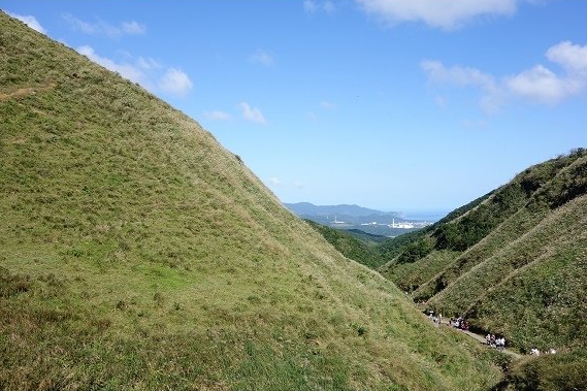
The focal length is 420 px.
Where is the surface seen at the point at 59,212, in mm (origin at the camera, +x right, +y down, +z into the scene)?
(-15665, 1108, 28076)

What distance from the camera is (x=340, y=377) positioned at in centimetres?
1998

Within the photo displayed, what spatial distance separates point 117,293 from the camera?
857 inches

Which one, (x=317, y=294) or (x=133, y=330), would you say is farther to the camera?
(x=317, y=294)

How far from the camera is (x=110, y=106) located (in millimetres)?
47106

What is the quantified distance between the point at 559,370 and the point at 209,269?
2131cm

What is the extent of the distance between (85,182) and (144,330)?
17.5 m

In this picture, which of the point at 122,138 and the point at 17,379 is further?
the point at 122,138

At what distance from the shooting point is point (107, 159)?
36544 mm

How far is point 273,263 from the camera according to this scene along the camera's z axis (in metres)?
30.3

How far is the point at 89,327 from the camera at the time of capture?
1854 centimetres

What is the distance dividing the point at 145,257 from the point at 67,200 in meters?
8.23

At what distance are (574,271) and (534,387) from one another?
78.1 feet

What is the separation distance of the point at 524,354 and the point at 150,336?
32528 mm

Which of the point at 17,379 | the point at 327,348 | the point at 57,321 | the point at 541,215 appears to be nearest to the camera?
the point at 17,379

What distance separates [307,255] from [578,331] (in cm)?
2373

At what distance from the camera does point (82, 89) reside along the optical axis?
4798cm

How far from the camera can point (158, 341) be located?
18.8 meters

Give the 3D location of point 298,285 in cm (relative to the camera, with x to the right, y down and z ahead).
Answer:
(35, 608, 2830)

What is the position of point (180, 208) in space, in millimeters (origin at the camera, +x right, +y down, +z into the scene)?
(-8992, 1067, 33174)

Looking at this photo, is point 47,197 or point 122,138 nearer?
point 47,197

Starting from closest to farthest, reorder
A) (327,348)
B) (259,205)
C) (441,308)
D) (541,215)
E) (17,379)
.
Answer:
(17,379) → (327,348) → (259,205) → (441,308) → (541,215)

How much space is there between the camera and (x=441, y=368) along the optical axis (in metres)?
28.5
